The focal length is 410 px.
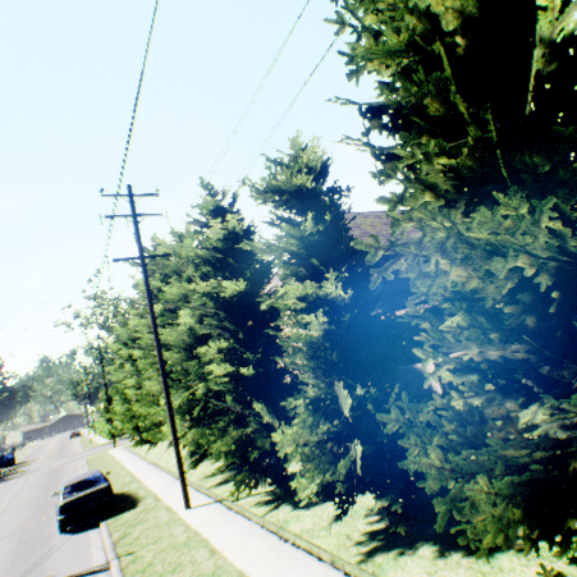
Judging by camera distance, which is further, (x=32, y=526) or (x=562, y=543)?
(x=32, y=526)

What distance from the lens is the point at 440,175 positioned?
4.78m

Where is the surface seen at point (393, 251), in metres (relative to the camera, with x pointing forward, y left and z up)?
(5.92, -1.56, 0.56)

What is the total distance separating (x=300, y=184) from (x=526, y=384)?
6.16m

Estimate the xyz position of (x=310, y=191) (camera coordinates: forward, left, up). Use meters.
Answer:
(9.21, -0.51, 2.23)

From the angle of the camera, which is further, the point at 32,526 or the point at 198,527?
the point at 32,526

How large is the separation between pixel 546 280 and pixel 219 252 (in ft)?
38.5

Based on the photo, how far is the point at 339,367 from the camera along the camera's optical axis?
8935 mm

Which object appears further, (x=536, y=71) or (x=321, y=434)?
(x=321, y=434)

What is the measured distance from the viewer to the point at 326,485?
8596mm

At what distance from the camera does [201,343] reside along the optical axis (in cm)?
1880

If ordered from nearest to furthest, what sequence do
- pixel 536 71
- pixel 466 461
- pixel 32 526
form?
pixel 466 461, pixel 536 71, pixel 32 526

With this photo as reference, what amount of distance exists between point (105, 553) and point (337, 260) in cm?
1123

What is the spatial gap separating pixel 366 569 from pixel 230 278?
956 cm

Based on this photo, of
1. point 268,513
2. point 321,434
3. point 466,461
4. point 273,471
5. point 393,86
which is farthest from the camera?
point 273,471

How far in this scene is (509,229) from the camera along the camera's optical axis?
3.96 metres

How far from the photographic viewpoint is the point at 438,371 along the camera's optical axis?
21.6 ft

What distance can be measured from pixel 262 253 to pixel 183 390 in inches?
437

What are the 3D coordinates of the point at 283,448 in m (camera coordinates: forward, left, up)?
(8.76, 0.07, -3.28)

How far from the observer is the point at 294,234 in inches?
361

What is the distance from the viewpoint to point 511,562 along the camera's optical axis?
6.40 meters

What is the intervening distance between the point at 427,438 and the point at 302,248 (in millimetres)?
5595

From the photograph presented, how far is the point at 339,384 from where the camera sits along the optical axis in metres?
8.22
